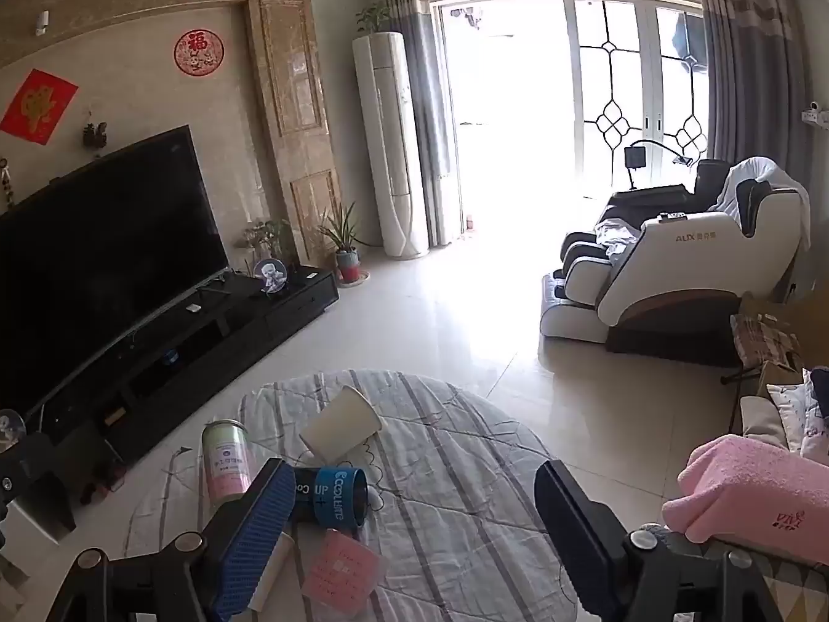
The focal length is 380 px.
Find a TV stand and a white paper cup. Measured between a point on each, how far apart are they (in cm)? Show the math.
TV stand: pixel (154, 377), depth ~ 149.9 cm
White paper cup: pixel (349, 419), depth ~ 44.7 cm
Offset across the image ~ 114.7 cm
Depth offset = 149.9 - 44.7 = 105.2 cm
Total distance = sqrt(offset across the image**2 + depth offset**2) = sqrt(114.7**2 + 105.2**2) = 155.6 cm
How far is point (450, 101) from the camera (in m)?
2.359
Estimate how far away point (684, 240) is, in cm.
114.9
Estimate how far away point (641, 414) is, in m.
1.338
